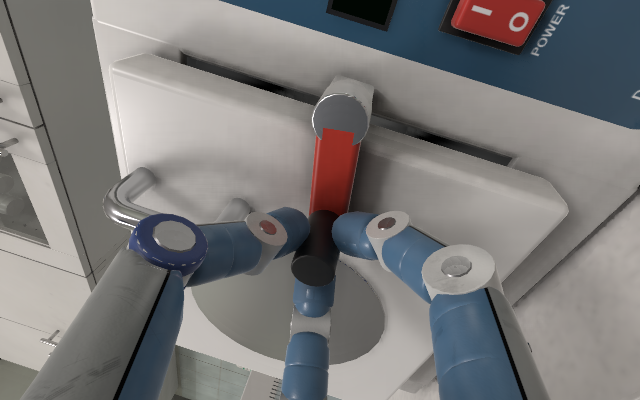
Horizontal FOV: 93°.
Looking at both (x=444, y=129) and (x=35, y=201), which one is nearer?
(x=444, y=129)

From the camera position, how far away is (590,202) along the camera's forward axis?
0.529 feet

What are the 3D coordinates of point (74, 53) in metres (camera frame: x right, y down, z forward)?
(-0.428, -0.256, 0.535)

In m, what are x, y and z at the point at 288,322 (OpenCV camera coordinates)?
(-0.023, 0.088, 0.221)

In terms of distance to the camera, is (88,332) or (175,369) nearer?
(88,332)

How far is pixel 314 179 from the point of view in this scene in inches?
5.17

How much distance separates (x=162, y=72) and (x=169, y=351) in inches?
5.03

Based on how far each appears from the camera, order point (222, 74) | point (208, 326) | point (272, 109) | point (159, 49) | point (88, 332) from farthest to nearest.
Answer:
point (208, 326) > point (222, 74) > point (159, 49) > point (272, 109) > point (88, 332)

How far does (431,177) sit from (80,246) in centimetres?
82.2

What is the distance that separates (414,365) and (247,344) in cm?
13.1

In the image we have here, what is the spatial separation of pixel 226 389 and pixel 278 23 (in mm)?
2108

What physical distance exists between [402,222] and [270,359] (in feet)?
0.704

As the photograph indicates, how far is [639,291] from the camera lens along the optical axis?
0.146 metres

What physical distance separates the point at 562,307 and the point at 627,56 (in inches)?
5.48

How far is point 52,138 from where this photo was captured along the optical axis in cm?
54.5

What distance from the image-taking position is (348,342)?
0.221 metres

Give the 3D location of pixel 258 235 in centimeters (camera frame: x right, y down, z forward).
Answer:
(-2.0, 1.2, 10.0)

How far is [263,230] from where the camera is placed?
0.338 ft

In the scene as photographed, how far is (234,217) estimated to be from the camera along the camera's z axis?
0.155 meters

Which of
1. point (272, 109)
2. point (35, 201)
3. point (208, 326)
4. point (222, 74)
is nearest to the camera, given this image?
point (272, 109)

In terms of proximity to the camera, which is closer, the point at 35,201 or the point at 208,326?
the point at 208,326

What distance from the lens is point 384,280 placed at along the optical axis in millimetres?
181

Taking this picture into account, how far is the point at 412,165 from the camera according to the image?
0.448ft
